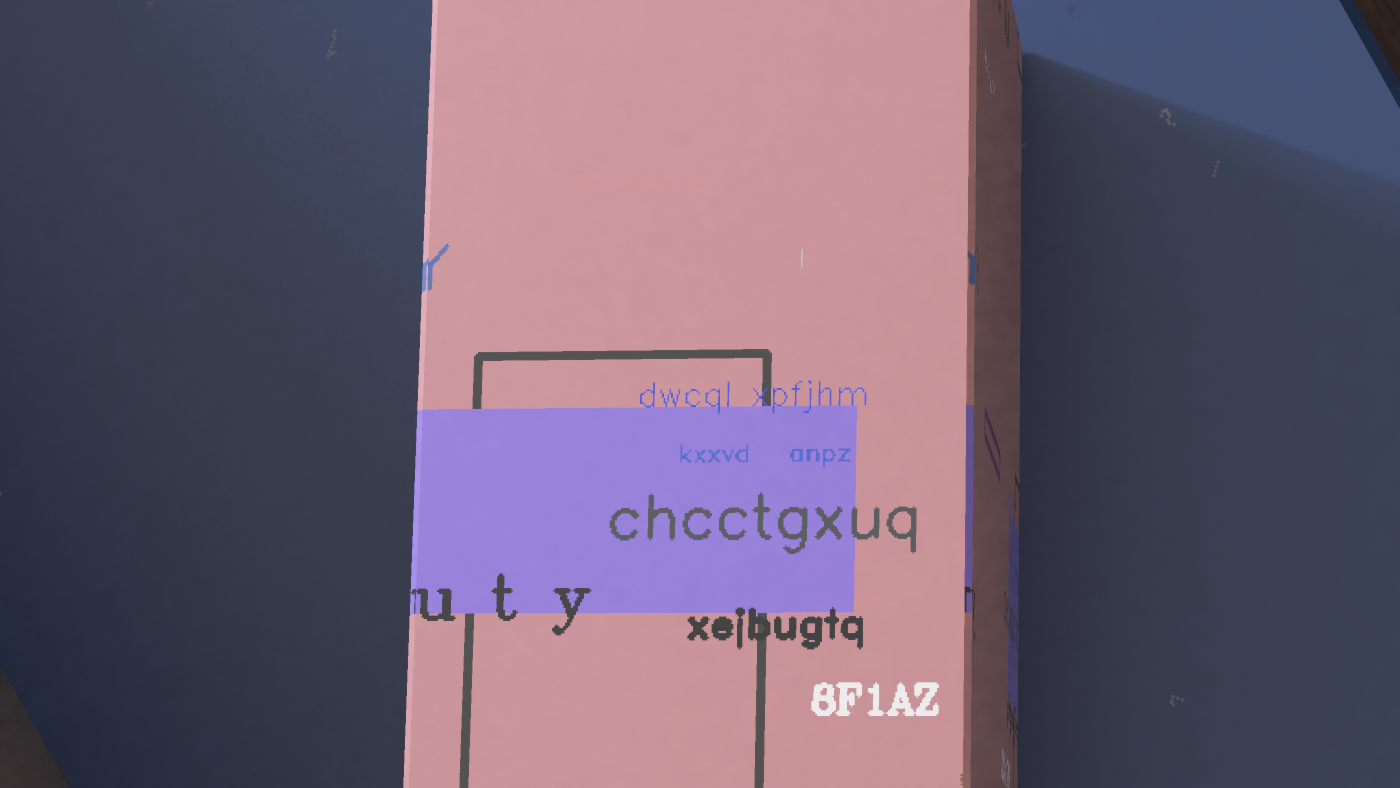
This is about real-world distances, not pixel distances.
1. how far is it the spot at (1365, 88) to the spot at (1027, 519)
73 mm
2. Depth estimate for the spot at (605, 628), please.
512 mm
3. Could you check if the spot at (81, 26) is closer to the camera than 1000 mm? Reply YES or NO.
YES
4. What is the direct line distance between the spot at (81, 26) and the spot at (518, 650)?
150 mm
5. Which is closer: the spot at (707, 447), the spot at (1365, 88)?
the spot at (707, 447)
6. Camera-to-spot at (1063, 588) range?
584 mm
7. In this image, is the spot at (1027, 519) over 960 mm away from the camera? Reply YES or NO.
NO
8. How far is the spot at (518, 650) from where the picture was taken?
513 mm
